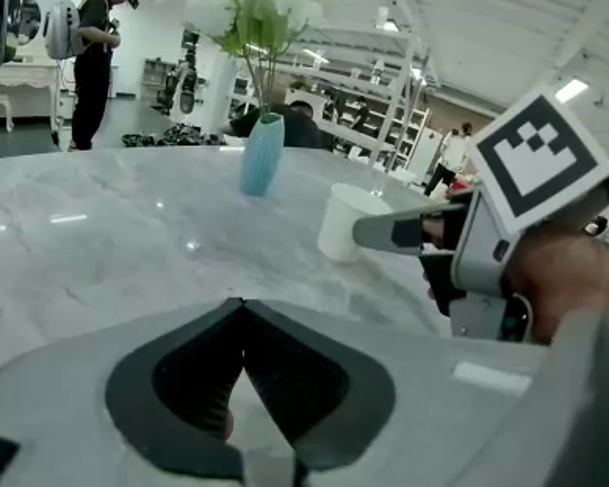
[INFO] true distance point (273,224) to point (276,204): 6.1 centimeters.
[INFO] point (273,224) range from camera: 30.6 centimeters.
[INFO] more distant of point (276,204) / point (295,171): Point (295,171).
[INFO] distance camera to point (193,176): 33.1 centimeters.
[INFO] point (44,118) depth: 137.2 centimeters.
